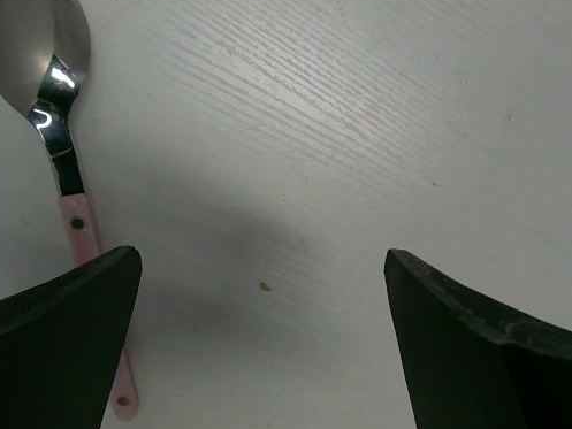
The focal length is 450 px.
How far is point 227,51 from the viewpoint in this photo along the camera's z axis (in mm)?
199

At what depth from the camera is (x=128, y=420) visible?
228 mm

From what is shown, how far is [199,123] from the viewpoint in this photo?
0.20 meters

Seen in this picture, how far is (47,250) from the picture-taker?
0.20 m

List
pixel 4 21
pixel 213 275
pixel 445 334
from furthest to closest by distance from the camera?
pixel 213 275
pixel 4 21
pixel 445 334

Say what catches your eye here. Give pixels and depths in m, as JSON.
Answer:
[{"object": "pink handle", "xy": [78, 227], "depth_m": 0.197}]

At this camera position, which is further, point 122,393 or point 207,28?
point 122,393

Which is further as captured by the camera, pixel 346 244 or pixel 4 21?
pixel 346 244

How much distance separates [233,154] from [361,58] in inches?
2.97

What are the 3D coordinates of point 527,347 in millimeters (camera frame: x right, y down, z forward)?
(37, 21, 70)

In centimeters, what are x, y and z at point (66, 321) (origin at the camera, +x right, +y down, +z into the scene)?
(-5.0, 2.4, 10.1)

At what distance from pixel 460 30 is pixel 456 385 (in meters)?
0.18

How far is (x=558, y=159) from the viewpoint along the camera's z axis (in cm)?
24.3

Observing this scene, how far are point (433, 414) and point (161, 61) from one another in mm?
169

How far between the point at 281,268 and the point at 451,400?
13.7cm

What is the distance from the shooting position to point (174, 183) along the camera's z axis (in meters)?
0.21

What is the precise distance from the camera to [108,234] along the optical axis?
206 millimetres

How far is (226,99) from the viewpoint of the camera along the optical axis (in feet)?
0.67
